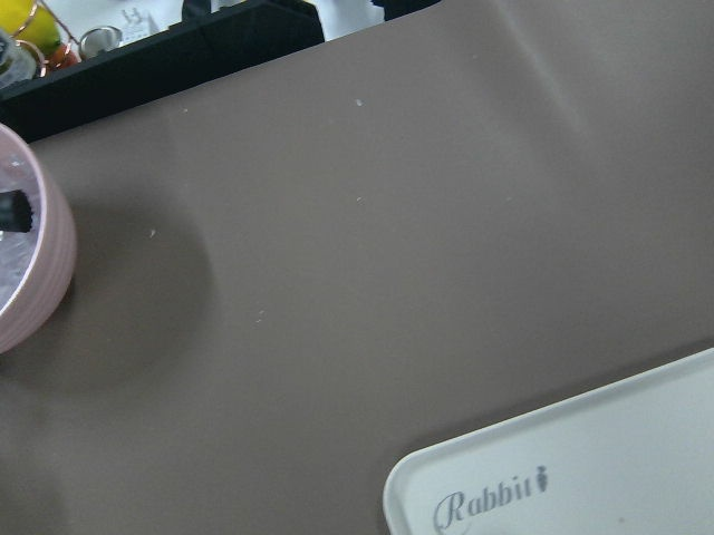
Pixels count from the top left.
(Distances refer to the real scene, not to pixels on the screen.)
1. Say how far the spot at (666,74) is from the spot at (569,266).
0.202 m.
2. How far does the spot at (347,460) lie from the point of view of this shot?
0.379 m.
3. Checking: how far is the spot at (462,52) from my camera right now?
0.474 m.
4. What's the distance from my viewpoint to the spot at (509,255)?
0.414 m.
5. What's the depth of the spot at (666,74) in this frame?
0.450 m.
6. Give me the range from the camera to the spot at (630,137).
0.435 m.
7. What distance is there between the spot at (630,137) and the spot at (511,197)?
0.115 m.
